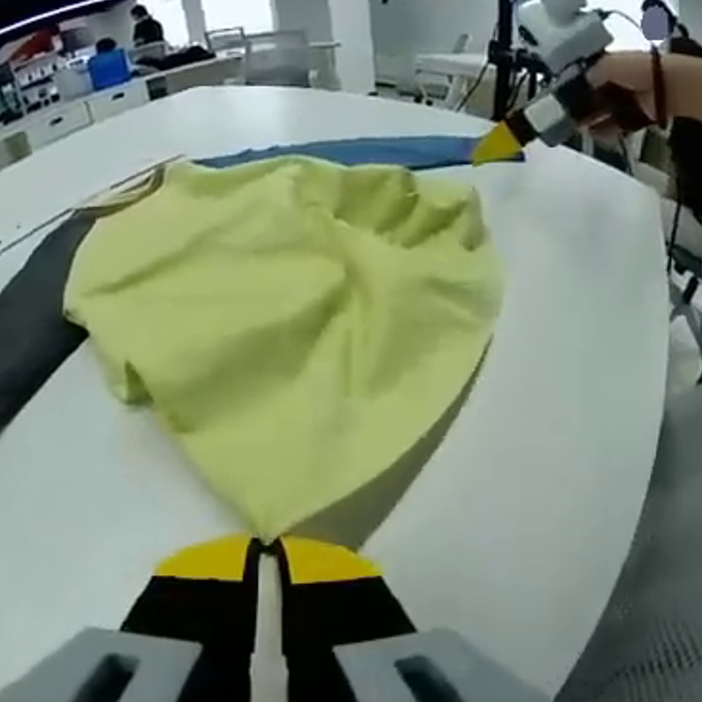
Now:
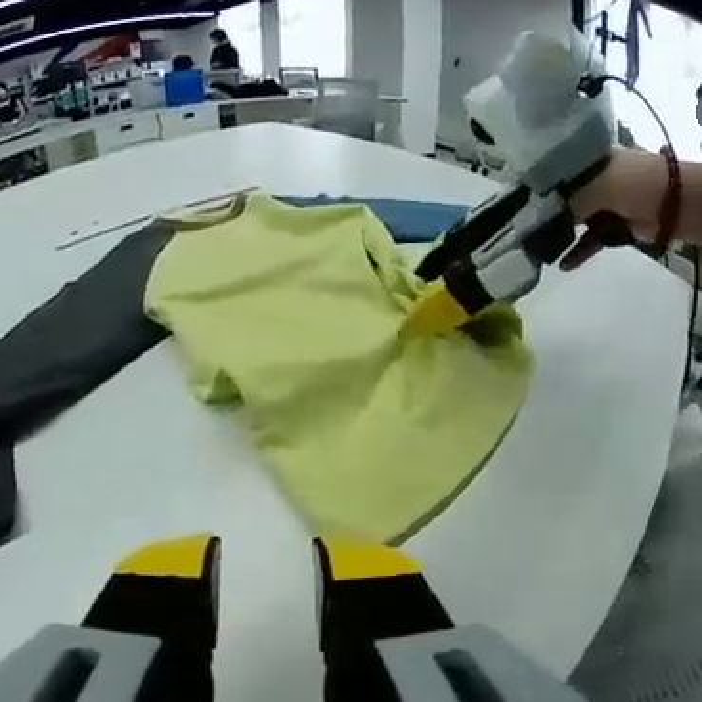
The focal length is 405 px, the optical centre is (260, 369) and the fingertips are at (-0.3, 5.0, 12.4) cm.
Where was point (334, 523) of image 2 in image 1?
[271, 516]
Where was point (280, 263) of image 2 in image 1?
[202, 231]
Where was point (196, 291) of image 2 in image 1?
[114, 281]
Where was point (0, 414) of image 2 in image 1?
out of view
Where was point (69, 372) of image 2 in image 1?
out of view
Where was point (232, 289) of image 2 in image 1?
[151, 271]
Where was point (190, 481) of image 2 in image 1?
[116, 494]
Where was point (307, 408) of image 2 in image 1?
[228, 390]
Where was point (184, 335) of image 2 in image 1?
[99, 333]
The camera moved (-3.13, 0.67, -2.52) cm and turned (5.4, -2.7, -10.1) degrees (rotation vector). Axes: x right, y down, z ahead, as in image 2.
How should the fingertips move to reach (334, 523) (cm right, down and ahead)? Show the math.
Same point in image 1: (271, 516)
Lens distortion: small
Corrected for the turn = (271, 516) rotated by (-5.4, 2.7, 10.1) degrees = (260, 562)
Disparity in x = 260 - 334 = -74 px
Pixels from centre = 260 - 260 = 0 px
Depth = (focal length · move right - pixels from centre · move ahead) / disparity = (405 · (-3.13) - 0 · (-2.52)) / (-74) = (-1267.65 - 0) / (-74) = -1267.65 / (-74) = 17.1 cm
Right of the camera ≈ 3.3 cm
Down from the camera ≈ 7.0 cm
From the fingertips = (right, down, depth) - fingertips = (3.3, 7.0, 17.1) - (-0.3, 5.0, 12.4) = (3.6, 2.0, 4.7) cm
If I closed now, would that point be between the fingertips? no
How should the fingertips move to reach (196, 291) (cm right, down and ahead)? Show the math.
Same point in image 1: (114, 281)
Lens distortion: too large to triangulate
Depth by eye ≈ 29.8 cm
Right of the camera ≈ -4.9 cm
Down from the camera ≈ -5.9 cm
From the fingertips = (right, down, depth) - fingertips = (-4.9, -5.9, 29.8) - (-0.3, 5.0, 12.4) = (-4.6, -10.9, 17.4) cm
If I closed now, would that point be between the fingertips? no
